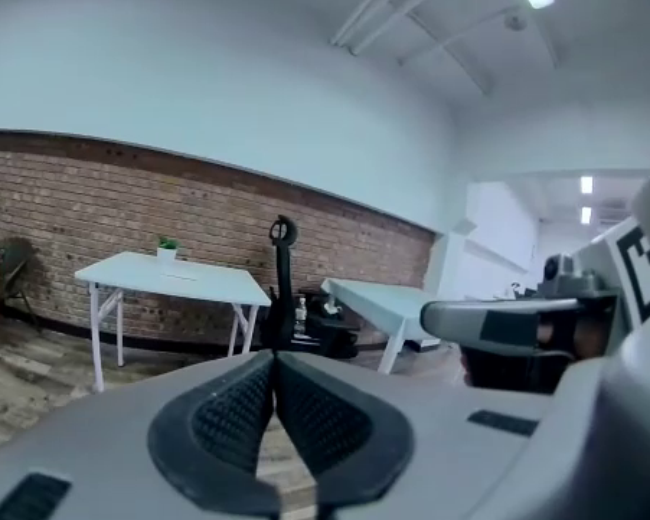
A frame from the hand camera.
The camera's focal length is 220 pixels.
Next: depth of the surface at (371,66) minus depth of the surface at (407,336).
about 1.7 ft
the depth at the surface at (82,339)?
about 3.1 ft
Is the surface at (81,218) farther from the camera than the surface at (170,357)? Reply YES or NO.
NO
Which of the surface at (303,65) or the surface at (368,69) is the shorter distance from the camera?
the surface at (303,65)
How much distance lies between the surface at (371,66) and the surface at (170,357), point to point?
about 10.2 ft
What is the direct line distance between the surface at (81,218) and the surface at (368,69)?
about 8.9 ft
